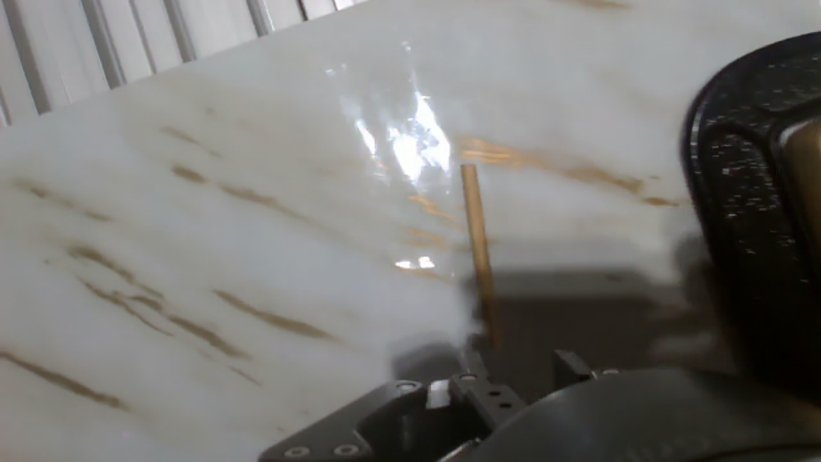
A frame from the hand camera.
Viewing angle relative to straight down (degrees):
4
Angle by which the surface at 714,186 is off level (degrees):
3
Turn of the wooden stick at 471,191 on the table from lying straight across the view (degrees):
82
